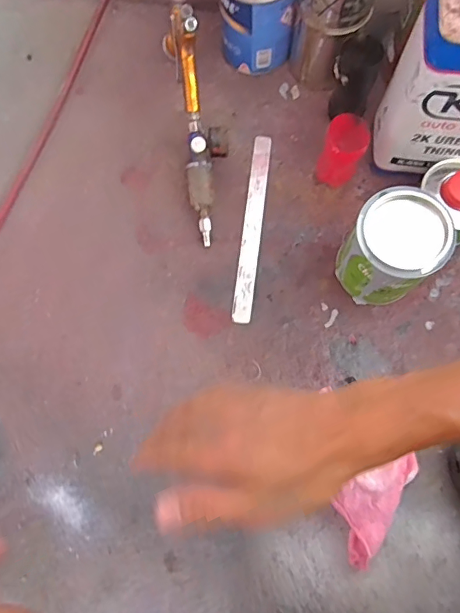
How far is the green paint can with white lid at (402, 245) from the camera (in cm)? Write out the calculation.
Endpoints: (339, 282), (444, 206)
Real span ~ 16.2 cm
Span in pixels = sqrt((444 - 339)**2 + (282 - 206)**2) = 130 px
Focal length ~ 460 px
Distance from the camera = focal length * real span / span in pixels = 460 * 16.2 / 130 = 57.3 cm
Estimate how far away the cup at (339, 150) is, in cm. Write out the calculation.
Endpoints: (355, 115), (331, 187)
Real span ~ 10.5 cm
Span in pixels = sqrt((355 - 331)**2 + (187 - 115)**2) = 76 px
Distance from the camera = focal length * real span / span in pixels = 460 * 10.5 / 76 = 63.6 cm
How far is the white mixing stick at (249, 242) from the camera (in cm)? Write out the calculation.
Endpoints: (263, 136), (239, 325)
Real span ~ 27.3 cm
Span in pixels = sqrt((263 - 239)**2 + (325 - 136)**2) = 191 px
Distance from the camera = focal length * real span / span in pixels = 460 * 27.3 / 191 = 65.7 cm
